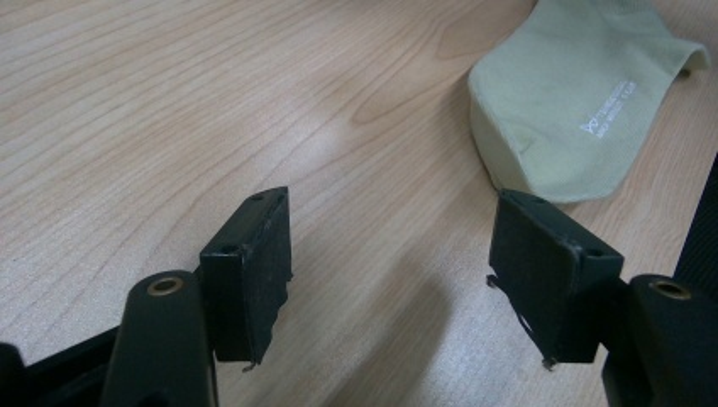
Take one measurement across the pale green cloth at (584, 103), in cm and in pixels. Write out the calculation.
Actual span ≈ 7.7 cm
Edges: (503, 42), (639, 145)
Span in pixels = √((639 - 503)² + (145 - 42)²) = 171 px
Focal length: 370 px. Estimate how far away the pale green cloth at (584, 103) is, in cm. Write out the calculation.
Depth = focal length × actual span / span in pixels = 370 × 7.7 / 171 = 16.7 cm
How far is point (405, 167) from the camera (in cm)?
13.6
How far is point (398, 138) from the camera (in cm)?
14.1
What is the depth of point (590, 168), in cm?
14.7
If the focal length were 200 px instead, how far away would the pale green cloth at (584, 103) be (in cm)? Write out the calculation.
Depth = focal length × actual span / span in pixels = 200 × 7.7 / 171 = 9.0 cm
